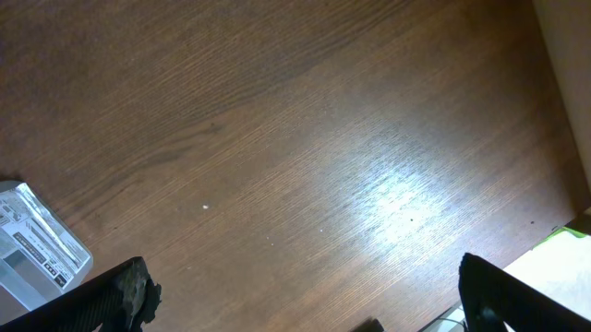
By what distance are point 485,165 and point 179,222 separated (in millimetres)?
372

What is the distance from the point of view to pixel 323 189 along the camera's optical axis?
0.340 m

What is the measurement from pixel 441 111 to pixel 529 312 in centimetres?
32.5

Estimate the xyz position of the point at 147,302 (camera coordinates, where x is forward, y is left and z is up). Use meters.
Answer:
(0.087, 0.043, -0.041)

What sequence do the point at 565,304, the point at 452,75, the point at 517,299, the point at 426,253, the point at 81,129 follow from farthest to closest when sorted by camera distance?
the point at 565,304 → the point at 426,253 → the point at 452,75 → the point at 81,129 → the point at 517,299

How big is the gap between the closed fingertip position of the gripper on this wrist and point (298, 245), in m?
0.261

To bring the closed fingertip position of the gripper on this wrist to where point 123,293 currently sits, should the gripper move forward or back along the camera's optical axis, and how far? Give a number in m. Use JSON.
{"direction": "back", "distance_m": 0.021}

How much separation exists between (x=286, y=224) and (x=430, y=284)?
221mm

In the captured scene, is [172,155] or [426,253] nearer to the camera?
[172,155]

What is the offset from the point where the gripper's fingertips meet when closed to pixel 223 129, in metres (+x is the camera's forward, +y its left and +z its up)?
(0.210, 0.070, 0.071)

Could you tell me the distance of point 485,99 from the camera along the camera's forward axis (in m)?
0.357

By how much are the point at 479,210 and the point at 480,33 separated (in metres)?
0.218

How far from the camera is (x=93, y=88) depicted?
0.897 ft

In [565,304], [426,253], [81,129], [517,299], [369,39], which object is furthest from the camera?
[565,304]

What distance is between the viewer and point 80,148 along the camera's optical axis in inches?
11.09

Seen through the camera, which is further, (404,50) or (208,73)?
(404,50)

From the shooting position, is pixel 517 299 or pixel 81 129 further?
pixel 81 129

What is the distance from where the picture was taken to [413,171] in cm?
35.7

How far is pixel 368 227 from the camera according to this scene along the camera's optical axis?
14.24 inches

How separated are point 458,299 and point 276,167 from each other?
247 mm

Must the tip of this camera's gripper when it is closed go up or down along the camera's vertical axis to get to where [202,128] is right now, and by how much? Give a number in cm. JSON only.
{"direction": "up", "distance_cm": 7.1}

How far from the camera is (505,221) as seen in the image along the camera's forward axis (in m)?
0.401

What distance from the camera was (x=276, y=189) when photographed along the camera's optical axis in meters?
0.329

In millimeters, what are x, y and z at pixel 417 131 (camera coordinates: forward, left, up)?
(348, -145, 39)

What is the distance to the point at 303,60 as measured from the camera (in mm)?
306

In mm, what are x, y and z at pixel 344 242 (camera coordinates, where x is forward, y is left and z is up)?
(359, -62, -93)

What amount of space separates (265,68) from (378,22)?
5.08 inches
